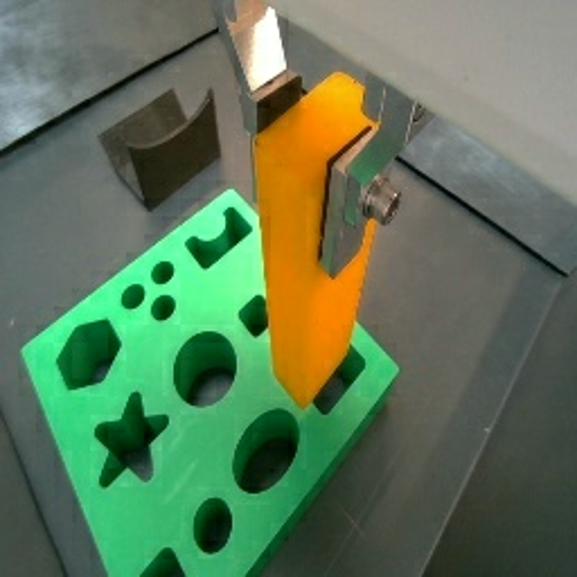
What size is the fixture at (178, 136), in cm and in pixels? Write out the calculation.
Real size ~ 14.2 cm
Edge pixels: (121, 175), (214, 113)
Apparent size = sqrt((214 - 121)**2 + (175 - 113)**2) = 112 px
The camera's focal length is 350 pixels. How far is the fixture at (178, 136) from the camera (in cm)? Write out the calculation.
Distance = focal length * real size / apparent size = 350 * 14.2 / 112 = 44.4 cm
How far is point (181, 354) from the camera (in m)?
0.303
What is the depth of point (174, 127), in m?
0.513
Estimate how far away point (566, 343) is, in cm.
30.1
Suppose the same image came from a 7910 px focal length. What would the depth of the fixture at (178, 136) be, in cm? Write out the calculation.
Distance = focal length * real size / apparent size = 7910 * 14.2 / 112 = 1002.9 cm
